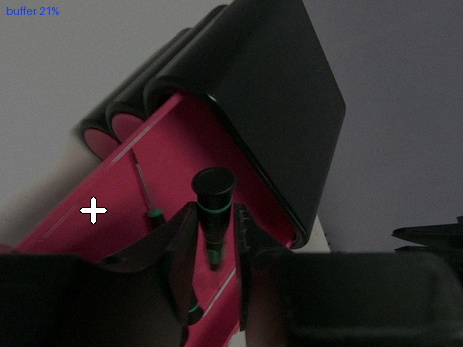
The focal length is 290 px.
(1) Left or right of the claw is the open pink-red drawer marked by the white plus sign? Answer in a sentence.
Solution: I'd say left.
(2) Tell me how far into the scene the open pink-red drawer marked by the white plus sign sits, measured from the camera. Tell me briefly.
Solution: Approximately 7.0 inches.
